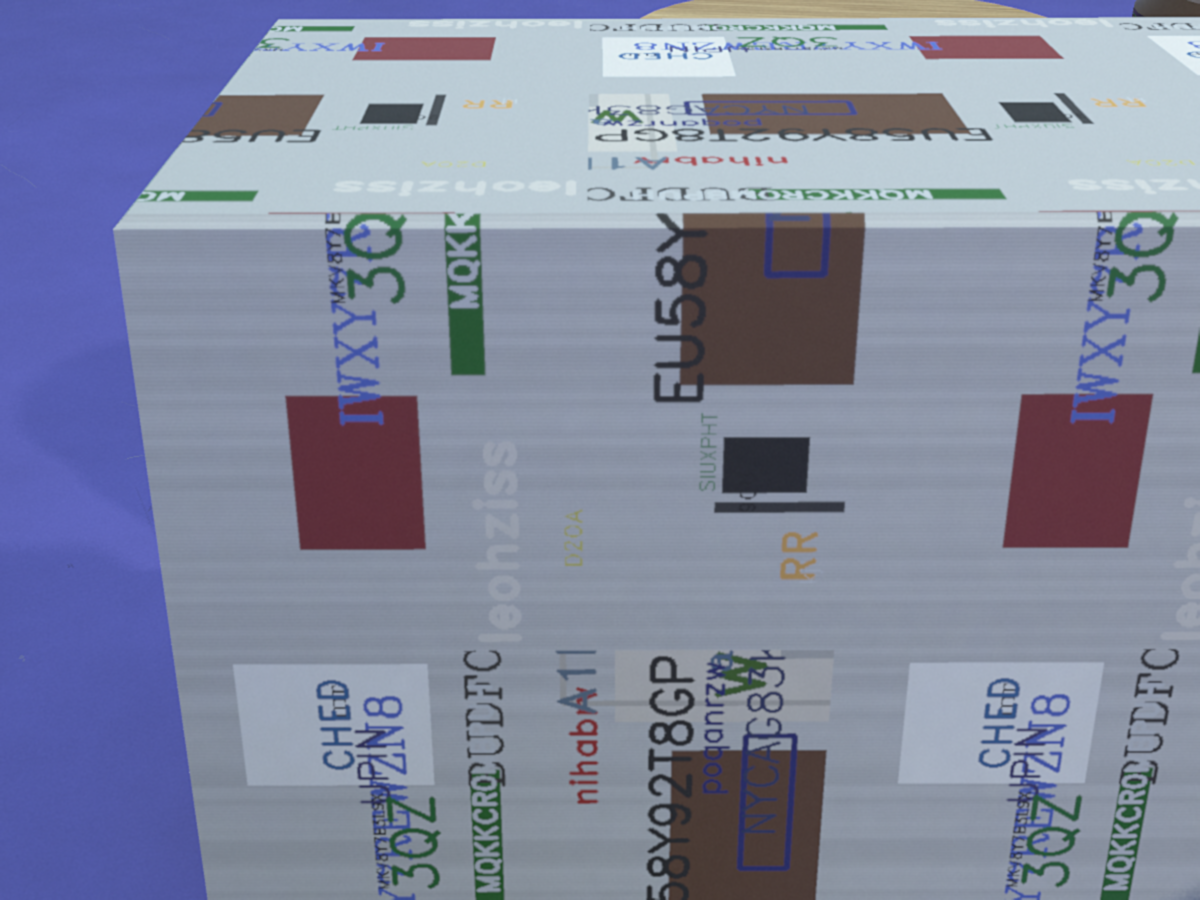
From where this photo was taken, how far away is the point at [352, 681] in meters? Answer: 0.13 meters.
Between the point at [1188, 54] and the point at [1190, 730], what's closest to the camera? Answer: The point at [1190, 730].
Give me the depth of the point at [1171, 834]. Report lengths in meters. Answer: 0.14 meters.
What distance separates the point at [218, 617] from the camera in meters? Answer: 0.13 meters.
What's the distance to the point at [348, 435] from the camera position in meters? Answer: 0.12 meters.
Distance of the point at [286, 507] from the lens in meters? Answer: 0.12 meters.
